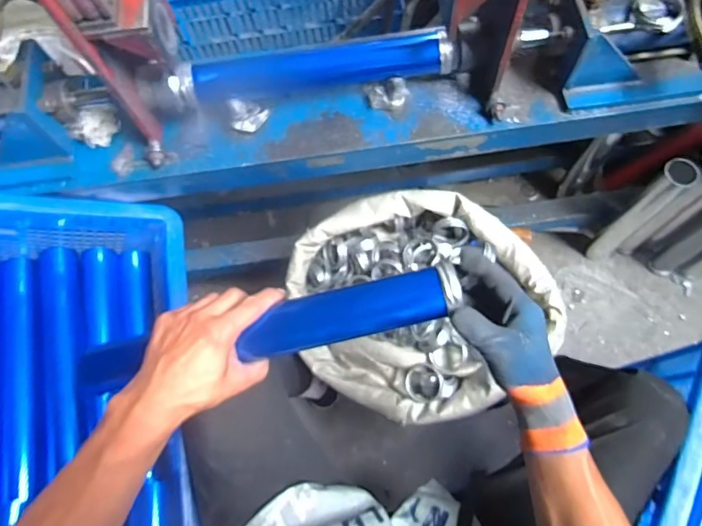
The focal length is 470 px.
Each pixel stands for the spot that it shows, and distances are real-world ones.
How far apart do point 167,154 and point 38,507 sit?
450 mm

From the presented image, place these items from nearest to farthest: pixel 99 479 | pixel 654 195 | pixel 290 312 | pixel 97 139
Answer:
pixel 99 479 < pixel 290 312 < pixel 97 139 < pixel 654 195

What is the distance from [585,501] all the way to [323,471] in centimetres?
36.8

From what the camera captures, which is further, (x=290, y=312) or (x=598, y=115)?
(x=598, y=115)

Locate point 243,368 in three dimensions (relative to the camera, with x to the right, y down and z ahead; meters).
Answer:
(-0.099, 0.097, 0.441)

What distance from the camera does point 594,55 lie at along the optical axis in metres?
0.596

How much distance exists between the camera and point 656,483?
495 millimetres

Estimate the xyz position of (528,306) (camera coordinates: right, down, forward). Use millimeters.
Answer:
(166, 41, 431)

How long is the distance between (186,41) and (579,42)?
835mm

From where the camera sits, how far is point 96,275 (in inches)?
30.86

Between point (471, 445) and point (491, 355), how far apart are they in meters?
0.617

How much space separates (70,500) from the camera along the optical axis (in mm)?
369

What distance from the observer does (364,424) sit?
0.992 metres

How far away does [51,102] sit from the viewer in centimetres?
62.4

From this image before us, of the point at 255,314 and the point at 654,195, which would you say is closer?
the point at 255,314

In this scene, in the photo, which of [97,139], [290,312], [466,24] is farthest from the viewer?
[97,139]

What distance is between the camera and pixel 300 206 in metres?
1.131

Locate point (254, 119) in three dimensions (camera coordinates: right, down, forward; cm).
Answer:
(-13.4, -20.2, 67.2)

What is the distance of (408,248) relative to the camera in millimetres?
749

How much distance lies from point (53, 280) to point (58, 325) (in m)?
0.071

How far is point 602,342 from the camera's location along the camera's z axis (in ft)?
3.286

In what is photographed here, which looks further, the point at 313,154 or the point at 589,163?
the point at 589,163

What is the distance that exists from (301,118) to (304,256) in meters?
0.207
